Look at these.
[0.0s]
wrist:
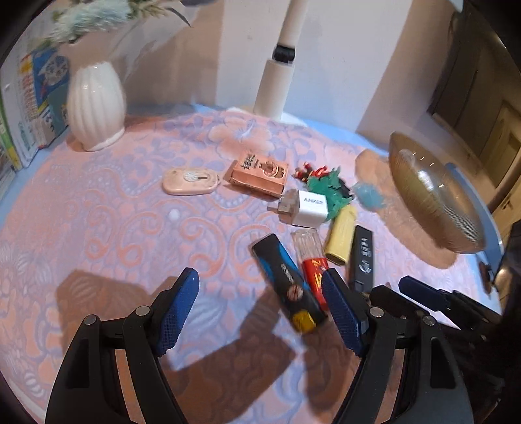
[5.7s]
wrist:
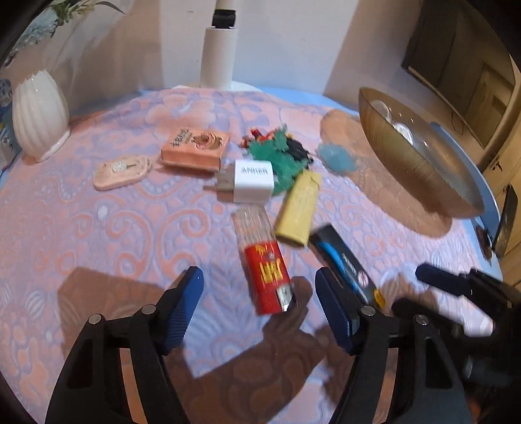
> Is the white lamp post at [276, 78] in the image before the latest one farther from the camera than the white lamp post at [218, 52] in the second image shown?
yes
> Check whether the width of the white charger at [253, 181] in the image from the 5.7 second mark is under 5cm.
yes
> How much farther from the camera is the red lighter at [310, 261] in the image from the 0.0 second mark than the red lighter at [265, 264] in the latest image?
3.8cm
